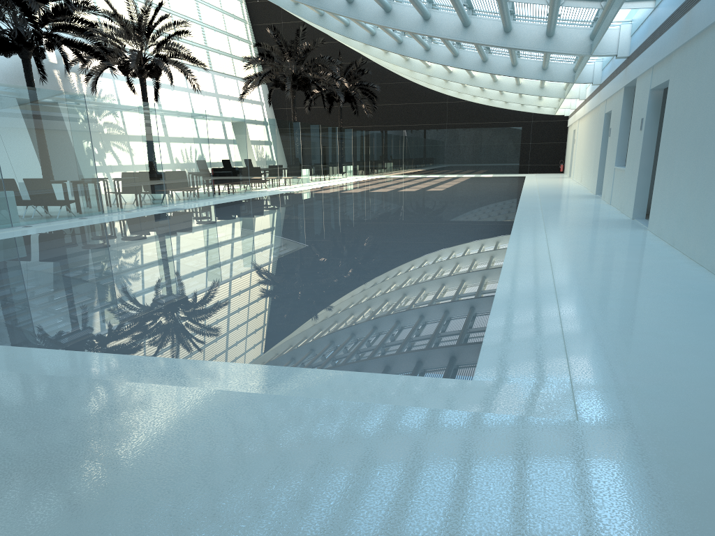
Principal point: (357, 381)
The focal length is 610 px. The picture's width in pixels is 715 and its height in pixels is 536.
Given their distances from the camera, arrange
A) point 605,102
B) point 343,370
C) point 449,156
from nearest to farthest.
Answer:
point 343,370 → point 605,102 → point 449,156

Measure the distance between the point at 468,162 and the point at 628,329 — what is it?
1395 inches

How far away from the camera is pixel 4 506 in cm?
233

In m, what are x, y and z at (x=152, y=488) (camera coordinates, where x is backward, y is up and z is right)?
(-2.43, -0.43, -0.82)

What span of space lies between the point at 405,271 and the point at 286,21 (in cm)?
3811

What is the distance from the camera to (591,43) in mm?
13692

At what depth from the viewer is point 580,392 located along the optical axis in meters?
3.33

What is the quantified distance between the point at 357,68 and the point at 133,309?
34.3m

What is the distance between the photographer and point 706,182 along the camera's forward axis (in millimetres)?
6936

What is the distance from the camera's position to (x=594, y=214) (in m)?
12.7

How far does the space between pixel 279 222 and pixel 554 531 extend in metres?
11.5

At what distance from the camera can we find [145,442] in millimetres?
2832

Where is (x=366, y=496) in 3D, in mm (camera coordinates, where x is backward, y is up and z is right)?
(-2354, -446, 36)

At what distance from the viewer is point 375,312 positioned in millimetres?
5296

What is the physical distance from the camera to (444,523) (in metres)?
2.17

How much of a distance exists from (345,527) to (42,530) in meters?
1.08

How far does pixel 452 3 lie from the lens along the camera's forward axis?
474 inches

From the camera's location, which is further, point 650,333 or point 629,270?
point 629,270

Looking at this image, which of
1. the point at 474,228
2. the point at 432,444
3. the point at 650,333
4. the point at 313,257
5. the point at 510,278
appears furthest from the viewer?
the point at 474,228

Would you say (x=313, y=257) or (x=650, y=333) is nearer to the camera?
(x=650, y=333)

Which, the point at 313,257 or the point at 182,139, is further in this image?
the point at 182,139

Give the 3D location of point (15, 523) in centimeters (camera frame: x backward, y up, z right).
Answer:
(-222, -52, -125)

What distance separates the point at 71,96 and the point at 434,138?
2752 cm
